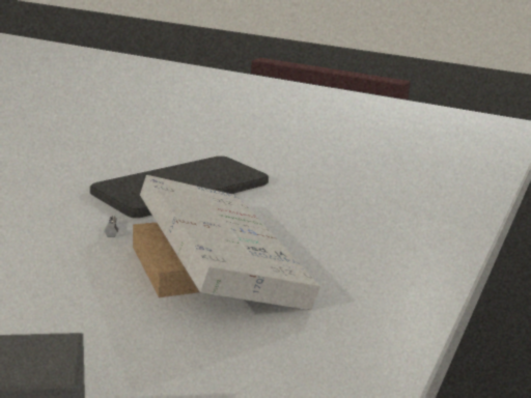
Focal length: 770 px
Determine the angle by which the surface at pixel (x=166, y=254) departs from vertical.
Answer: 90 degrees
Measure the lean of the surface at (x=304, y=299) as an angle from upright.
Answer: 0 degrees
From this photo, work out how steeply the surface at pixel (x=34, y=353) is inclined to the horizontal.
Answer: 0 degrees
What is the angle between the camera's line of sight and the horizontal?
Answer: 22 degrees
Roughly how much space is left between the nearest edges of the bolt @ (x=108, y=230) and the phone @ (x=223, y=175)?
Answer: 1.6 cm
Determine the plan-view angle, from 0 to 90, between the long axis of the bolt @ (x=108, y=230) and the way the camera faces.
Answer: 8 degrees
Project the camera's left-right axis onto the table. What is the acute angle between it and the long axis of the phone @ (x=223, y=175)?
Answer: 42 degrees
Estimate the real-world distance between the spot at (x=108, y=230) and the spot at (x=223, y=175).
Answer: 15.2 cm
